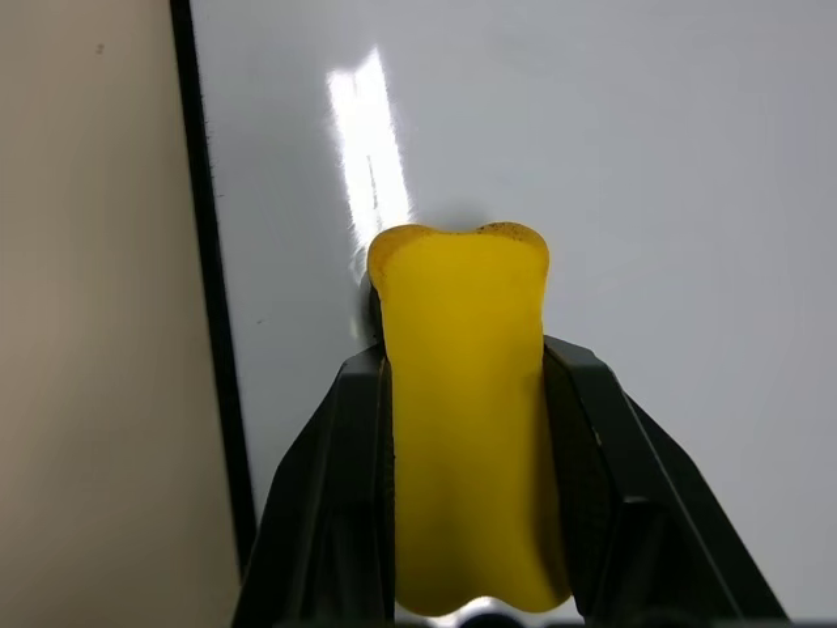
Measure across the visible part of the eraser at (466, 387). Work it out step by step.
Physical size ≈ 6.0 cm
Edge pixels: (456, 232), (480, 595)
Apparent size = √((480 - 456)² + (595 - 232)²) = 364 px
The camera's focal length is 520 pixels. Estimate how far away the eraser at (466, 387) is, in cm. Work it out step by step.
Depth = focal length × physical size / apparent size = 520 × 6.0 / 364 = 8.6 cm
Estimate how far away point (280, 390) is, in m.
0.117
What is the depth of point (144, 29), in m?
0.124
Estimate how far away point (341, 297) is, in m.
0.122
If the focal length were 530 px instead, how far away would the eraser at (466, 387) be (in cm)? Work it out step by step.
Depth = focal length × physical size / apparent size = 530 × 6.0 / 364 = 8.7 cm
